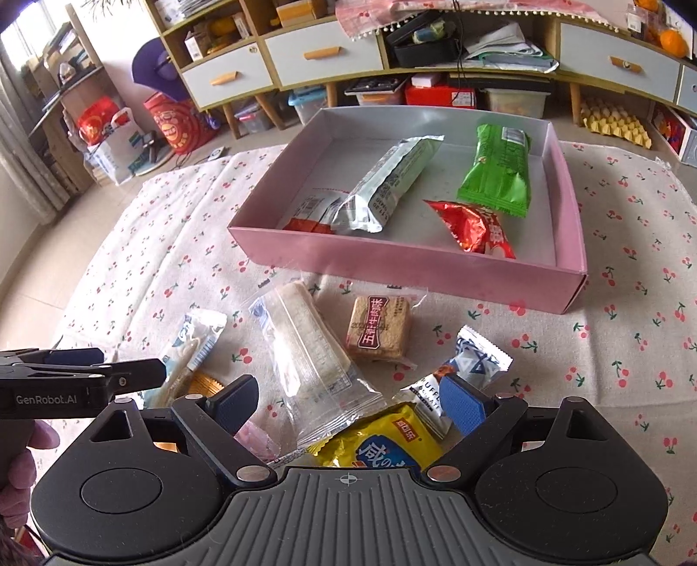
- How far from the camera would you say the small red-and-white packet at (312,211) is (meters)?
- 0.267 m
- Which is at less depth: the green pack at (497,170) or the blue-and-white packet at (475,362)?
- the blue-and-white packet
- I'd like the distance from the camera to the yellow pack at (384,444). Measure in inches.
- 5.7 in
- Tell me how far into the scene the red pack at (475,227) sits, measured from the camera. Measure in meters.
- 0.201 m
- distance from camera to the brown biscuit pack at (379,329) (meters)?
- 0.192 m
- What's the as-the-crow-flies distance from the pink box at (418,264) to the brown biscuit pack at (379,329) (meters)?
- 0.047 m
